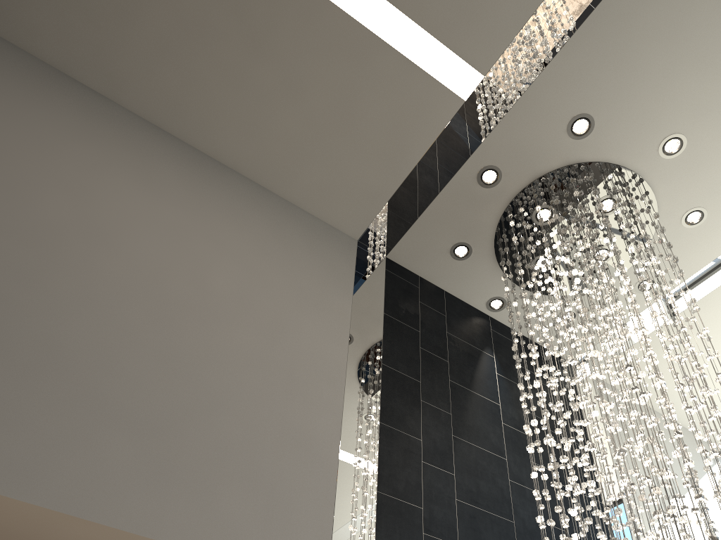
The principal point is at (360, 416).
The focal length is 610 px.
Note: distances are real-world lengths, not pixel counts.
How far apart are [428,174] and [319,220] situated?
972 mm

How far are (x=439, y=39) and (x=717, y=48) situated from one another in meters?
1.81

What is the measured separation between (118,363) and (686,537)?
3000mm

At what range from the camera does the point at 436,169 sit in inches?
185

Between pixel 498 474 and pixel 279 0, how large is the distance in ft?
11.7

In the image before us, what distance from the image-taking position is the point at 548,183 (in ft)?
15.5

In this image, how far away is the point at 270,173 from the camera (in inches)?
189

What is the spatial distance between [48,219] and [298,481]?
83.4 inches

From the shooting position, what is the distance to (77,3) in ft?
12.9

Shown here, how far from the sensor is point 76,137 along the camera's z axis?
13.2 feet

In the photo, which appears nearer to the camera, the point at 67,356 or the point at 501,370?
the point at 67,356

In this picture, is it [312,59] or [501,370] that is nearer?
[312,59]

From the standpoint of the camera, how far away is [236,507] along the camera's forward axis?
3261 millimetres

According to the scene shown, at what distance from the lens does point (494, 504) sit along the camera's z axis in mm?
4459

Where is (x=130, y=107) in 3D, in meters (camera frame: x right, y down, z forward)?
(-1.68, -2.25, 4.44)

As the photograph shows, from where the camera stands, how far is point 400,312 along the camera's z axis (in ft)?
16.6

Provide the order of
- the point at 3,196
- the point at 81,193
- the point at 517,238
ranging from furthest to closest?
the point at 517,238 > the point at 81,193 > the point at 3,196

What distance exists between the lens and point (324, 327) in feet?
14.5

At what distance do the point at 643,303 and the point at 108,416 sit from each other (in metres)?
4.78

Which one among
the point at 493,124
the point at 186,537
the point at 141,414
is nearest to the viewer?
the point at 186,537

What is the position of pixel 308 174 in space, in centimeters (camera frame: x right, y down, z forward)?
(-41, -190, 478)

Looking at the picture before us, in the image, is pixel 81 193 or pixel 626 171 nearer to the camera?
pixel 81 193

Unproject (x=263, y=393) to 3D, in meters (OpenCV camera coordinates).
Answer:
(-0.60, -0.14, 3.78)
